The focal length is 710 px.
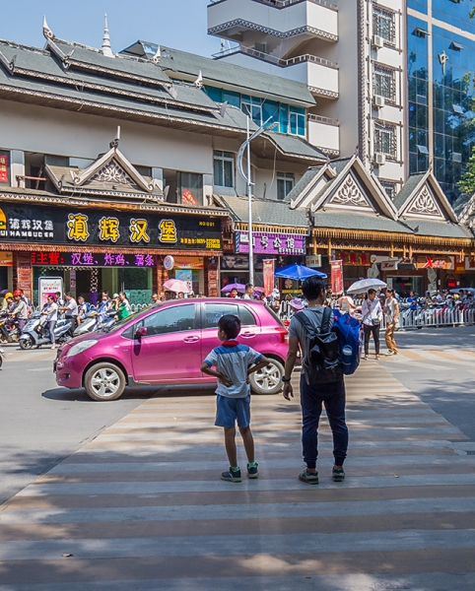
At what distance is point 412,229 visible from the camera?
3669 cm

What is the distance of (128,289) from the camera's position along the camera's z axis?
2806cm

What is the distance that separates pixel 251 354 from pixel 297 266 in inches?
879

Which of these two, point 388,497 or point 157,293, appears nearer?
point 388,497

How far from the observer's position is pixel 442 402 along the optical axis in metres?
10.4

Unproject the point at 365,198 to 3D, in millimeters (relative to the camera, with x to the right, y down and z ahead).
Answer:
(6489, -4936, 36031)

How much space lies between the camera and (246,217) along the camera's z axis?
30.3m

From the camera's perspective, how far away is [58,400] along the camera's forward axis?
11.1m

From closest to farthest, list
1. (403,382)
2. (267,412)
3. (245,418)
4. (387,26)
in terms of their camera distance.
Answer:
(245,418), (267,412), (403,382), (387,26)

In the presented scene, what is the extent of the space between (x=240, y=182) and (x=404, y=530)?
2921cm

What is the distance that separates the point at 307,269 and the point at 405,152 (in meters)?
18.9

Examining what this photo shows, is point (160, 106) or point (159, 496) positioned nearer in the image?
point (159, 496)

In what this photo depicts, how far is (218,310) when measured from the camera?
1135cm

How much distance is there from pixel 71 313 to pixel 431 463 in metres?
17.2

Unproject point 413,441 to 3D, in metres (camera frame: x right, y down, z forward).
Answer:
(1.93, 1.61, 7.78)

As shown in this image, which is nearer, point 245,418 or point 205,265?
point 245,418

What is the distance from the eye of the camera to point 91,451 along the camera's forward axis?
7477 mm

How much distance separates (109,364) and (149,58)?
2471cm

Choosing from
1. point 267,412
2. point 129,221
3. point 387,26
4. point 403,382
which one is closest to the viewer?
point 267,412

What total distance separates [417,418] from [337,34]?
1464 inches

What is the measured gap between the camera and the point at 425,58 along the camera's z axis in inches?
1801

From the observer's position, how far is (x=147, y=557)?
4430 millimetres

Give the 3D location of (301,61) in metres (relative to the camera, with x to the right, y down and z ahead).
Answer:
(3.63, -13.38, 40.50)
